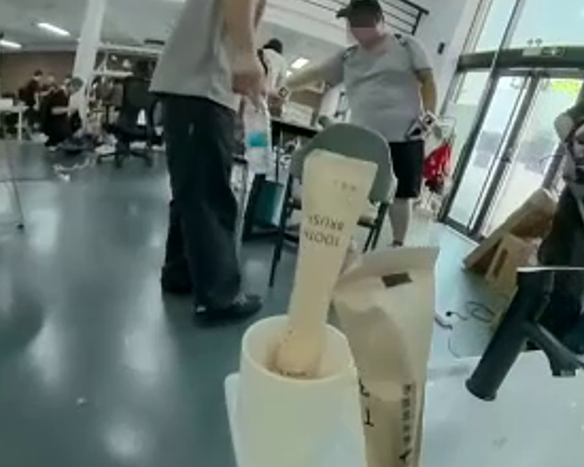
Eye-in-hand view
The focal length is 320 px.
1. Work out how far pixel (385, 177) is from pixel (506, 147). In m, please. No need to be exact. Return JSON.
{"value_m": 3.35}
2. Point to the cup. Return JSON.
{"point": [294, 423]}
